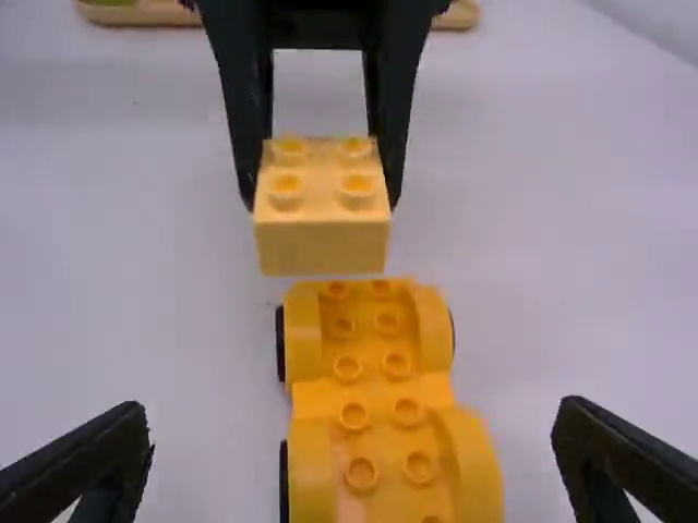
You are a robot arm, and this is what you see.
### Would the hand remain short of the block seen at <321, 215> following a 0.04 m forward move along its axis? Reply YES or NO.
NO

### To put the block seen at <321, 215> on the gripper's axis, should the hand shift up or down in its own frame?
up

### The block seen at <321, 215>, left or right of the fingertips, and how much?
left by 0.008 m

